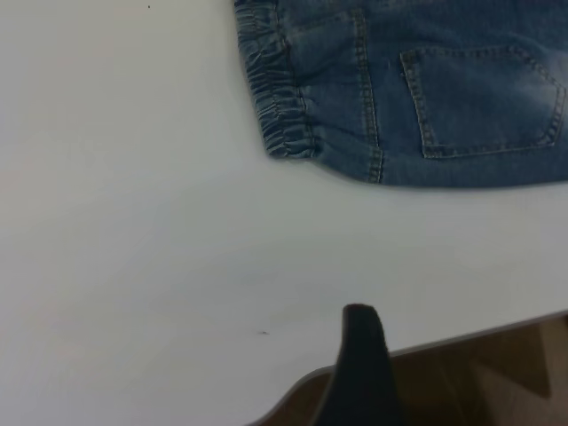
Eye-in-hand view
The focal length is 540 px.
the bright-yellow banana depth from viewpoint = not found
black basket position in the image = not in the image
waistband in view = yes
